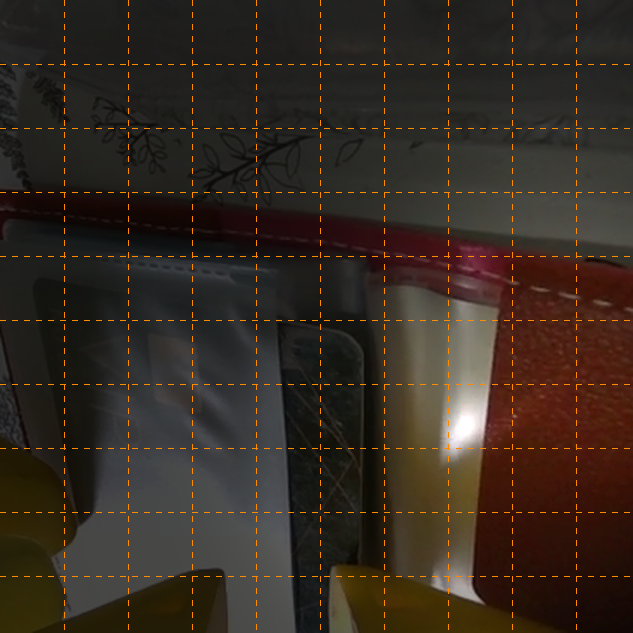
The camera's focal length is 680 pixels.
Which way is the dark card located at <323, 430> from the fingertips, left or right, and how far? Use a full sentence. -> Measured left/right from the fingertips, the dark card located at <323, 430> sits 0.6 cm to the right.
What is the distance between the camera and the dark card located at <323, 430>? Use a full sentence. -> The dark card located at <323, 430> lies at roughly 8.8 cm from the camera.
